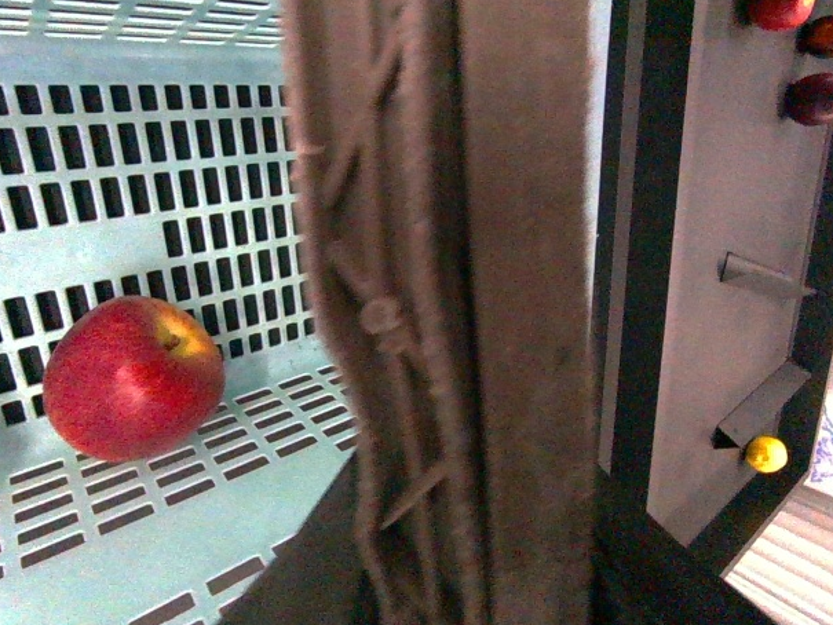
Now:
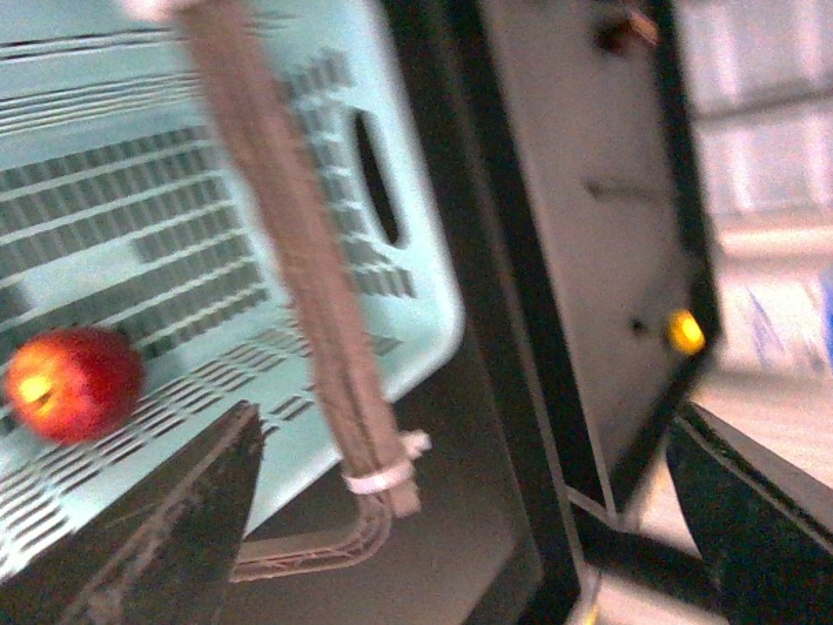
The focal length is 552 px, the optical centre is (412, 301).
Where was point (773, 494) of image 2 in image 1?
on the gripper
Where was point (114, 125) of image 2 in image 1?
[165, 58]
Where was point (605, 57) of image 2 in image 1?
[784, 121]
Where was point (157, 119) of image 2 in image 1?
[227, 63]
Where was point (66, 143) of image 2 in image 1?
[88, 67]
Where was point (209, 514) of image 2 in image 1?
on the gripper
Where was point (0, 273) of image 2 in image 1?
out of view
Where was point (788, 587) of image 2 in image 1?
on the gripper
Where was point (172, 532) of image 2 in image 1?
on the gripper
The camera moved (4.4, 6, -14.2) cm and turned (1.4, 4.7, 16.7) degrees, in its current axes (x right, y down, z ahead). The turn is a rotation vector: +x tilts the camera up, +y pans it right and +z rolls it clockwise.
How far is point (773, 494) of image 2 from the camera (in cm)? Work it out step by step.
In image 1: it moves with the camera, so can't triangulate
Depth ≈ 7.5 cm
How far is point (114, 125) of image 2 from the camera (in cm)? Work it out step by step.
In image 1: (165, 58)
Lens distortion: small
Without the rotation = (165, 58) rotated by (-1.4, -4.7, -16.7) degrees = (51, 153)
Parallax in x = 51 - 114 = -63 px
Pixels from centre = 51 - 412 = -361 px
Depth = (focal length * move right - pixels from centre * move ahead) / parallax = (552 * 4.4 - (-361) * (-14.2)) / (-63) = (2428.8 - 5126.2) / (-63) = -2697.4 / (-63) = 42.8 cm
